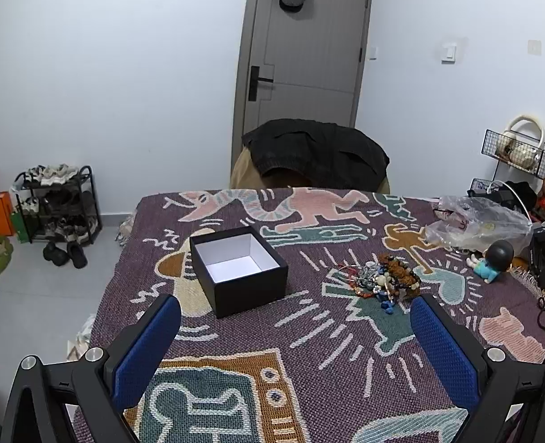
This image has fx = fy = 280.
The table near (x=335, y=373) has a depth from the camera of 27.2 cm.
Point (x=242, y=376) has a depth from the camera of 26.1 cm.
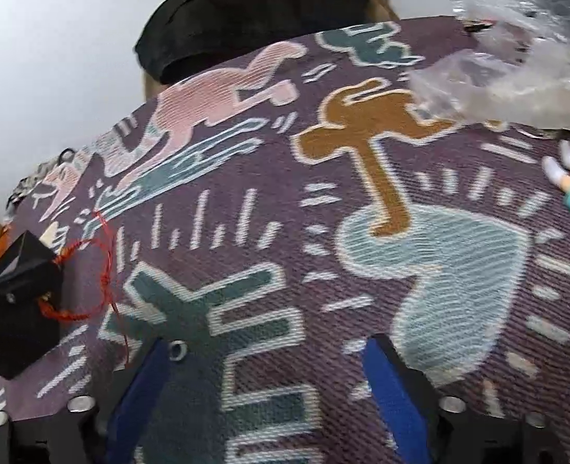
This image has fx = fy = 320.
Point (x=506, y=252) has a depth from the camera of 14.5 cm.
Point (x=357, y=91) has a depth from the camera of 28.6 cm.
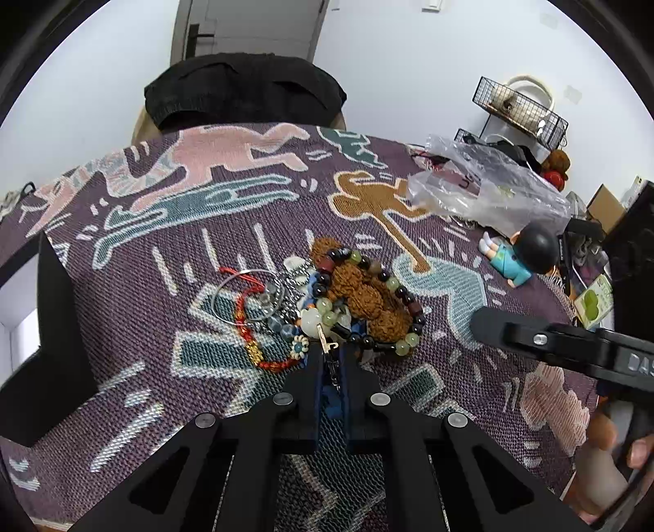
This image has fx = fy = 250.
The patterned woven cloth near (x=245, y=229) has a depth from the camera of 21.3 cm.
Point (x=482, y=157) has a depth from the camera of 33.1 cm.
